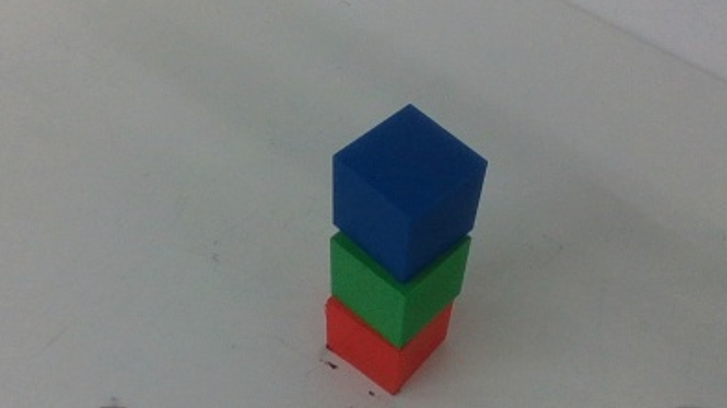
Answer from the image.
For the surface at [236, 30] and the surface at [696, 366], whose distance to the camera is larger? The surface at [236, 30].
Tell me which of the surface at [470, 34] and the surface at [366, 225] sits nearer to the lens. The surface at [366, 225].
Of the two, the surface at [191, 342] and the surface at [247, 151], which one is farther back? The surface at [247, 151].
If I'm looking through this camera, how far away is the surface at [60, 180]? Roughly 54.6 cm.
